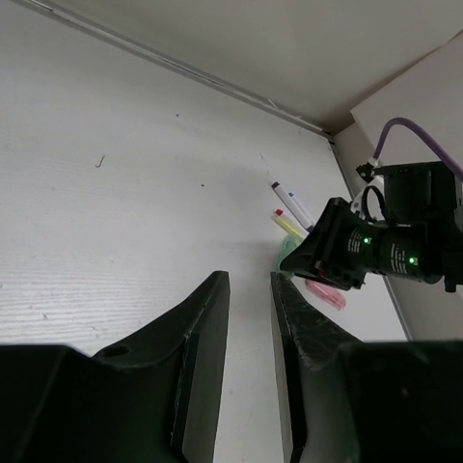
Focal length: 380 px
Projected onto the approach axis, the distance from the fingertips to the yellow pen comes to 0.308 metres.
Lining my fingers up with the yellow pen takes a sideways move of 0.030 metres to the right.
